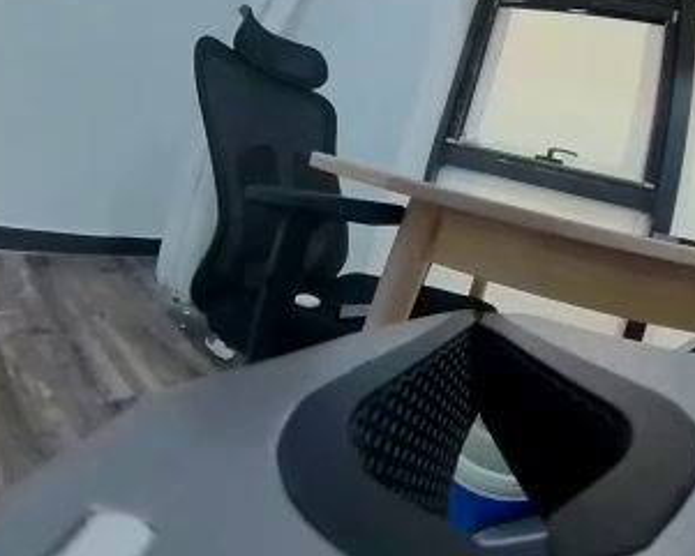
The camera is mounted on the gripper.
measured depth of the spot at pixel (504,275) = 36.6 cm
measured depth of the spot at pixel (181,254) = 155.5 cm
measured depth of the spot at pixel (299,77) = 97.3 cm
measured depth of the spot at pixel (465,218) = 37.4 cm
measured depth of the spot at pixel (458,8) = 103.5 cm
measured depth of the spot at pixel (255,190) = 50.8 cm
